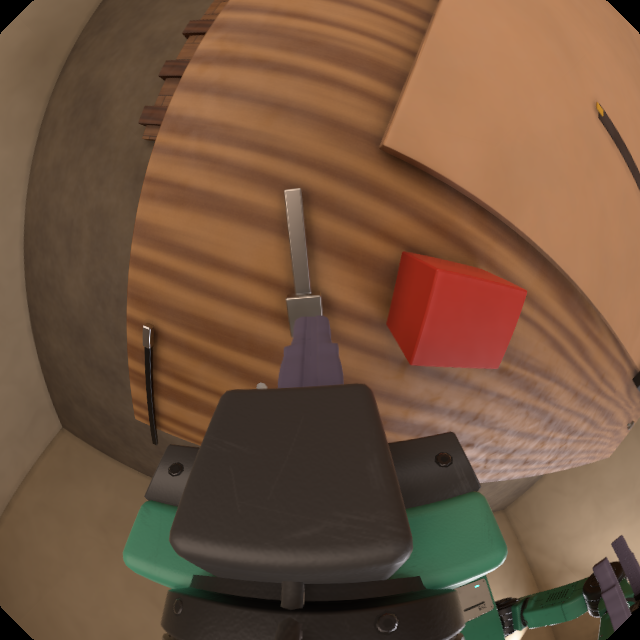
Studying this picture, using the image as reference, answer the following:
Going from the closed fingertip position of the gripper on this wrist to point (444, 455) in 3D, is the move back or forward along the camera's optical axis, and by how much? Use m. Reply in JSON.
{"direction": "back", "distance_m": 0.116}

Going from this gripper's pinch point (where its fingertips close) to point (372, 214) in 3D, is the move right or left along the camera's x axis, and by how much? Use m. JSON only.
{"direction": "right", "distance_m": 0.054}

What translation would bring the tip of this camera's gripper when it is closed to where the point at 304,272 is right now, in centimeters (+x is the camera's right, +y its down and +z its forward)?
(-1.0, -4.9, 6.8)

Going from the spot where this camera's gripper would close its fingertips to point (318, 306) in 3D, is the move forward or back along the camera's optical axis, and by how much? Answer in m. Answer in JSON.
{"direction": "forward", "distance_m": 0.076}

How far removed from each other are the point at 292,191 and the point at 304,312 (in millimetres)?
113

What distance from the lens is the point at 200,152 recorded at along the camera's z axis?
19.3 centimetres

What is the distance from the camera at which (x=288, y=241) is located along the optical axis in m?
0.233

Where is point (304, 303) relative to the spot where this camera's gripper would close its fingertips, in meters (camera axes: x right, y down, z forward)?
(-0.010, -0.021, 0.074)

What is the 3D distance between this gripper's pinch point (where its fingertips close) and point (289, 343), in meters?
0.113

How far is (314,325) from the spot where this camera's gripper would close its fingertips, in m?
0.017

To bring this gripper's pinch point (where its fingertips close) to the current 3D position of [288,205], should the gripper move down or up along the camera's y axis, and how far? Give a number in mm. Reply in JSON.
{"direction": "up", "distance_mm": 106}

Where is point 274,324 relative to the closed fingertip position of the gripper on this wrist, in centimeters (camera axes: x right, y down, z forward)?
(-4.3, 0.0, 9.9)

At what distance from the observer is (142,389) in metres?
0.304

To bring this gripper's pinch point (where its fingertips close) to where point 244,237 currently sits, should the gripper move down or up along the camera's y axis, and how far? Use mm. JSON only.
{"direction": "up", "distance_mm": 83}

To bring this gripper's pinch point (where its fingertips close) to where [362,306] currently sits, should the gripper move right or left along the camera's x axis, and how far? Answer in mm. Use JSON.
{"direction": "right", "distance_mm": 48}

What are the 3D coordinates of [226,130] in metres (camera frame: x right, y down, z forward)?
(-0.088, -0.178, 0.186)

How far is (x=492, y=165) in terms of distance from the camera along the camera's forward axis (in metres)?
0.184

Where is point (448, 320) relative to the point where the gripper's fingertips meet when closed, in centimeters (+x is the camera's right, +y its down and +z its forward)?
(10.3, -0.5, 1.3)

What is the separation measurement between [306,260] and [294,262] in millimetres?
11
